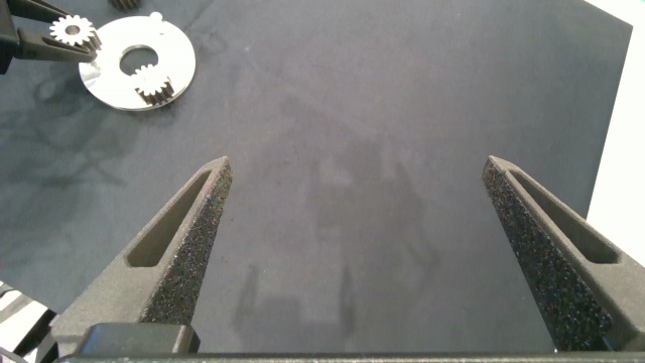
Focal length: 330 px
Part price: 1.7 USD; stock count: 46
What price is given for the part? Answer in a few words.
1.7 USD
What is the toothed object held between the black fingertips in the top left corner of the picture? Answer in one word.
Gear
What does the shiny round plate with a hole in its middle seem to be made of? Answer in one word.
Metal
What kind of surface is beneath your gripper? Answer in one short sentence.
It is a flat, dark grey surface.
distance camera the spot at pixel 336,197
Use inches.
16.2 in.
